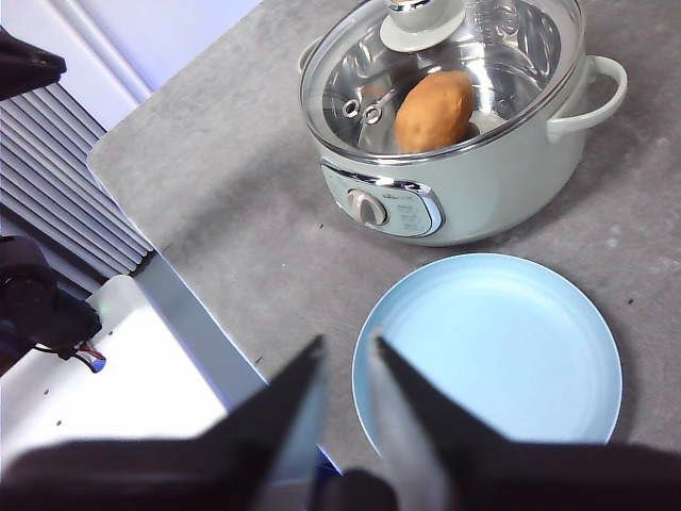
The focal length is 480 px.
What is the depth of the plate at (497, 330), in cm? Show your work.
Real span ≈ 19.9 cm
Edges: (355, 353), (615, 346)
Span in the image = √((615 - 355)² + (353 - 346)²) = 260 px
Distance from the camera = focal length · real span / span in the image = 480 · 19.9 / 260 = 36.7 cm
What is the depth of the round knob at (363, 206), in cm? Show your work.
Real span ≈ 3.8 cm
Edges: (348, 199), (387, 219)
Span in the image = √((387 - 348)² + (219 - 199)²) = 44 px
Distance from the camera = focal length · real span / span in the image = 480 · 3.8 / 44 = 41.5 cm
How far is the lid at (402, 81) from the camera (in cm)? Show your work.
Real span ≈ 23.0 cm
Edges: (302, 81), (564, 81)
Span in the image = 564 - 302 = 262 px
Distance from the camera = focal length · real span / span in the image = 480 · 23.0 / 262 = 42.1 cm
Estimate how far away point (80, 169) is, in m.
1.488
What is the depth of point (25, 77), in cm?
33.5
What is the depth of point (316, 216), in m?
0.543
